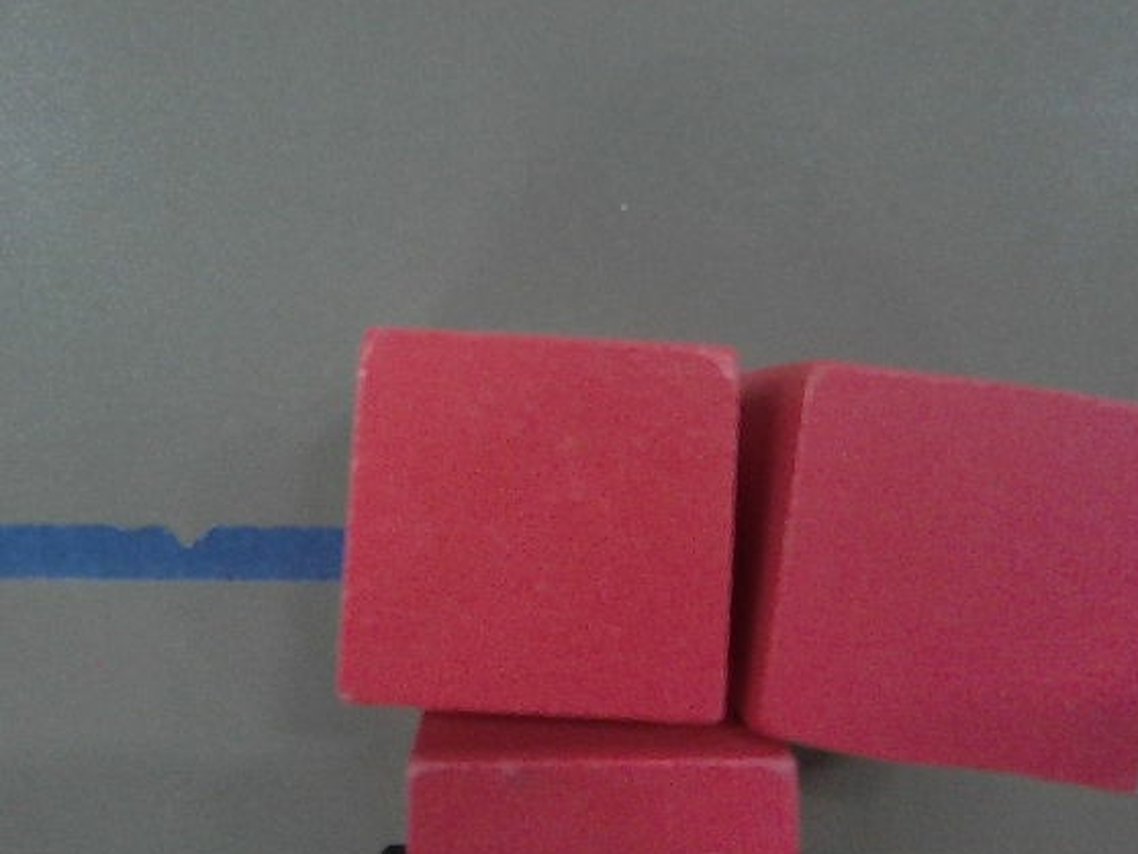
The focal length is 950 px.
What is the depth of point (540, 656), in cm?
12.5
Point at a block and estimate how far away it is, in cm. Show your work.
Pixel: (957, 552)
Endpoints: (920, 763), (971, 381)
Apparent span = √((971 − 920)² + (763 − 381)²) = 385 px
True span ≈ 5.0 cm
Distance from the camera = focal length × true span / apparent span = 950 × 5.0 / 385 = 12.3 cm
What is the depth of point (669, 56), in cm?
17.8
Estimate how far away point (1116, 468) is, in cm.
12.4
